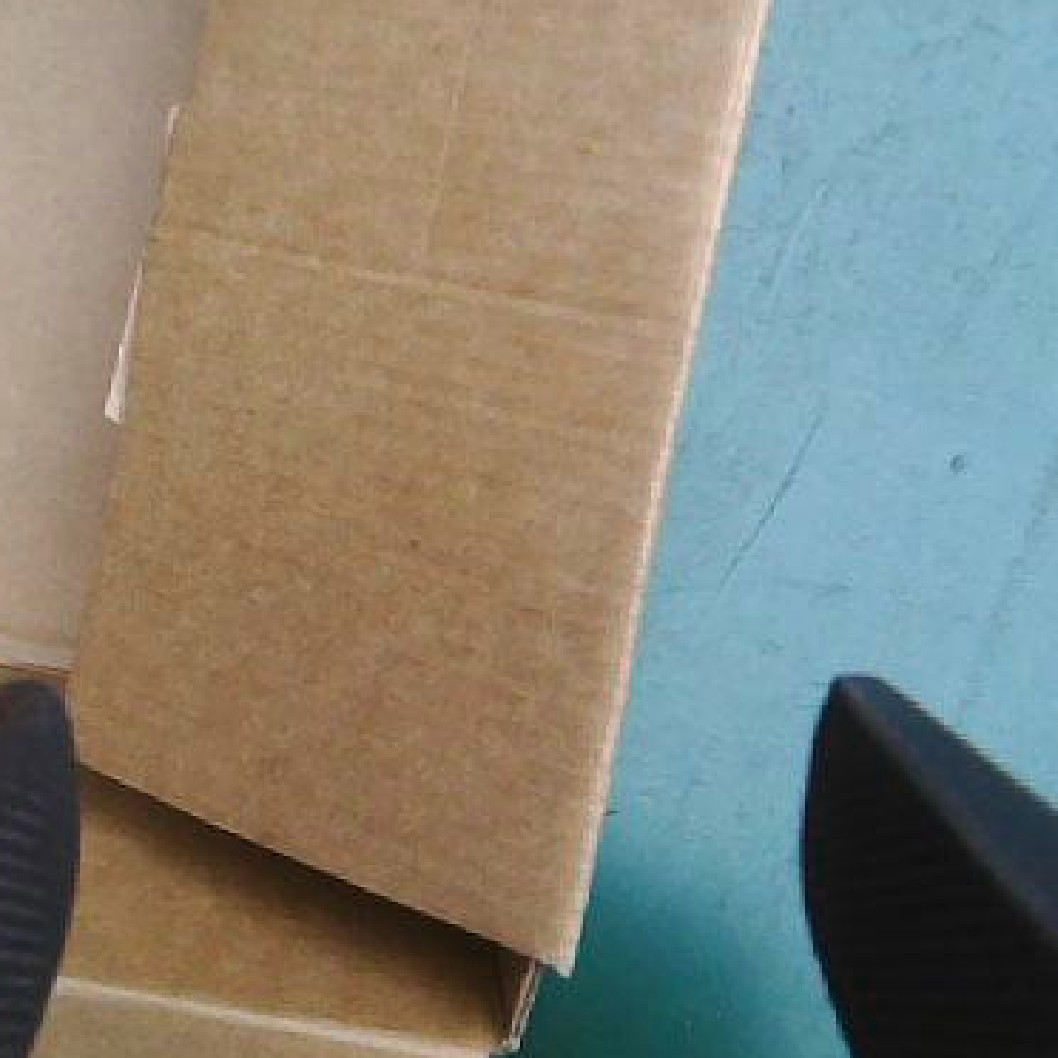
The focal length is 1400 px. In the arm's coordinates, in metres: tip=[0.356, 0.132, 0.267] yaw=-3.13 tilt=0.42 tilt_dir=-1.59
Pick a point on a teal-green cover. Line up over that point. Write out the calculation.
Teal-green cover: pixel (1019, 220)
Spot straight below the gripper: (405, 606)
Gap right in the picture ≈ 0.133 m
Gap up in the picture ≈ 0.088 m
Picture right, in the arm's axes = (cos(yaw), sin(yaw)) = (cos(-3.13), sin(-3.13)) = (-1.000, -0.012)
Picture up, in the arm's axes = (-sin(yaw), cos(yaw)) = (0.012, -1.000)
Move = gap right * picture right + gap up * picture up = 0.133 * (-1.000, -0.012) + 0.088 * (0.012, -1.000) = (-0.132, -0.090) m
New position = tip + move = (0.356, 0.132) + (-0.132, -0.090) = (0.224, 0.042) m
Length of the move = sqrt((-0.132)^2 + (-0.090)^2) = 0.160 m
Already lined up (within 0.02 m)? 0.160 >= 0.02, so no
